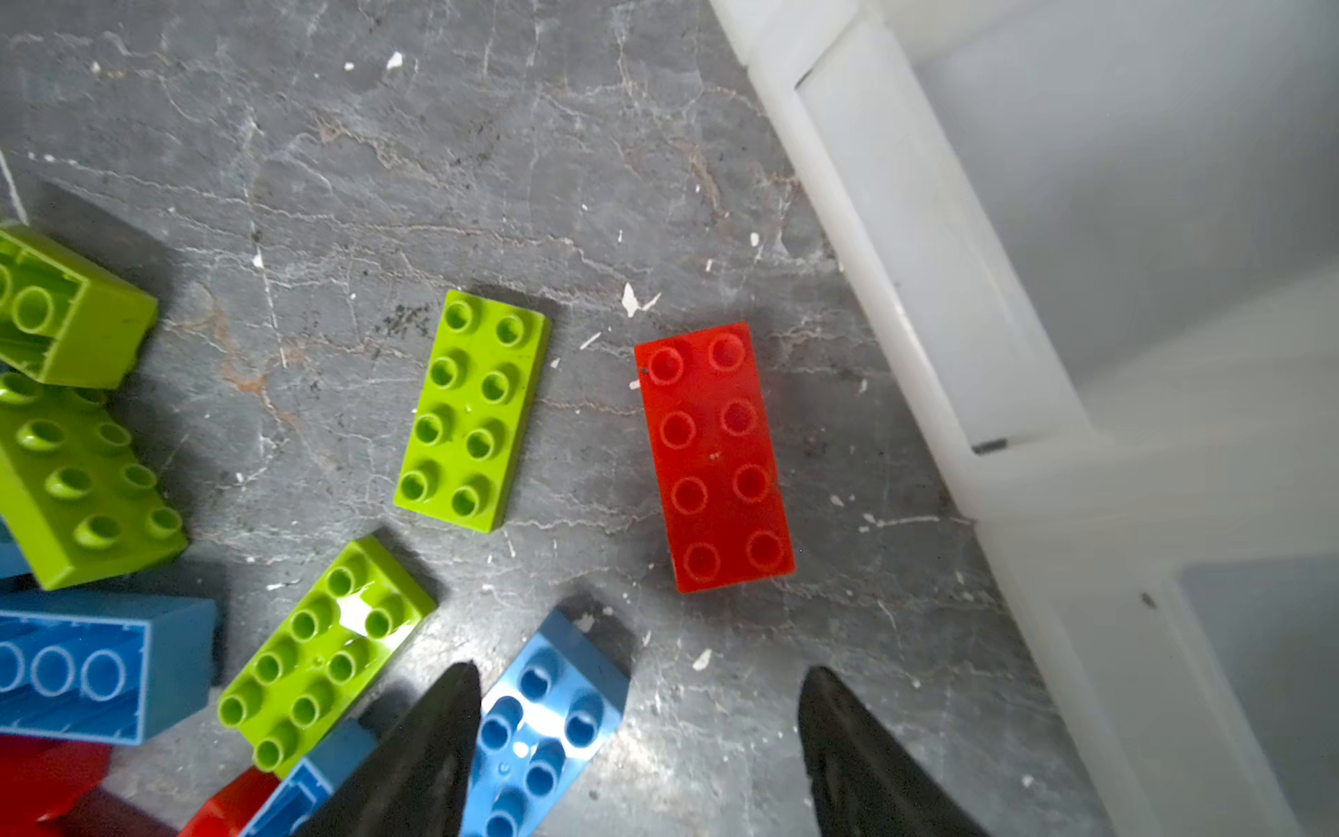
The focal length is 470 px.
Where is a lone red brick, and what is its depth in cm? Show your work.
Pixel: (713, 457)
Endpoints: (655, 470), (772, 447)
Span in pixels = √((772 − 655)² + (470 − 447)²) = 119 px
Real span ≈ 3.1 cm
Depth = focal length × real span ÷ span in pixels = 470 × 3.1 ÷ 119 = 12.2 cm
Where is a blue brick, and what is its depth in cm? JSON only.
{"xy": [542, 724], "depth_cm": 12.5}
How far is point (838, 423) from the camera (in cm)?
14.1
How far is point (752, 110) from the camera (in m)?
0.147
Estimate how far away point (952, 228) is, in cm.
9.8
